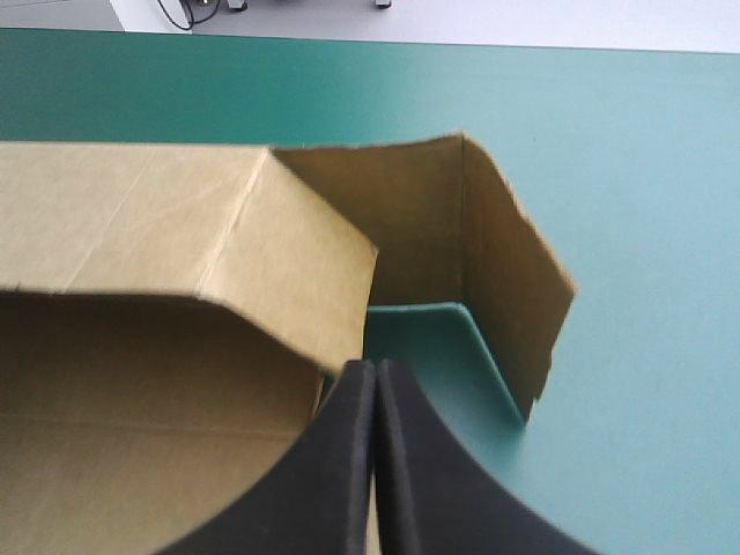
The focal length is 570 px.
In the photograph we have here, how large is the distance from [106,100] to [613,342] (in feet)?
1.801

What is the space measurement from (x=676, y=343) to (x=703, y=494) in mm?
101

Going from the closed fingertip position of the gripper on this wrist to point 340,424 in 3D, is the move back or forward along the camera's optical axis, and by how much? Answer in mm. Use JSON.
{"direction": "back", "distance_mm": 32}

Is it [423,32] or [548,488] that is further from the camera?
[423,32]

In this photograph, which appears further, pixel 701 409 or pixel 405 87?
pixel 405 87

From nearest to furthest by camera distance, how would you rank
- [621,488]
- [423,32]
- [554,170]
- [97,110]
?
[621,488]
[554,170]
[97,110]
[423,32]

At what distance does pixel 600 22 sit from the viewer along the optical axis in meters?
1.180

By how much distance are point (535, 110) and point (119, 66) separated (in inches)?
18.07

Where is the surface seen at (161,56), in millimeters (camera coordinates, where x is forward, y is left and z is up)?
(657, 236, 222)

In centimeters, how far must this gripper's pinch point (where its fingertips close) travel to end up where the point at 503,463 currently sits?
28.4

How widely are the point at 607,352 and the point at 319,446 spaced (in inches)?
14.66

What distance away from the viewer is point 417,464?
80mm

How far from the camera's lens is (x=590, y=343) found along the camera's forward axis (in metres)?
0.413

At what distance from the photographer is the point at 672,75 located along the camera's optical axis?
565 millimetres

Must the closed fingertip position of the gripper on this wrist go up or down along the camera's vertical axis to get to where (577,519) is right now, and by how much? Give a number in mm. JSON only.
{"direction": "down", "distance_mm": 132}

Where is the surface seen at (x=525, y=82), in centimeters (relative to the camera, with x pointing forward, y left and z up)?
(57.6, -15.7, 16.9)

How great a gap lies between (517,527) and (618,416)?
0.361 meters

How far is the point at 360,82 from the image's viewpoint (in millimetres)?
599

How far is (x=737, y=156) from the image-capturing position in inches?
19.69

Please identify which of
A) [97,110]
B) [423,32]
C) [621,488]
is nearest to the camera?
[621,488]

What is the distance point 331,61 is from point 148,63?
209mm

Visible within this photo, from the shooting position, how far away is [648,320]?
0.421 metres

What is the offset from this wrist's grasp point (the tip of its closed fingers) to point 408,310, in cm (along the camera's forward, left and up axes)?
(31.9, -3.0, -1.4)

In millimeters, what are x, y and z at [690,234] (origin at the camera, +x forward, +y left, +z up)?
(460, -257, 13)

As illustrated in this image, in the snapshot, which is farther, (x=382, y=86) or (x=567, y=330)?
(x=382, y=86)

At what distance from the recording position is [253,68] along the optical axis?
2.065 ft

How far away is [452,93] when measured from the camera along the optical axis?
577 millimetres
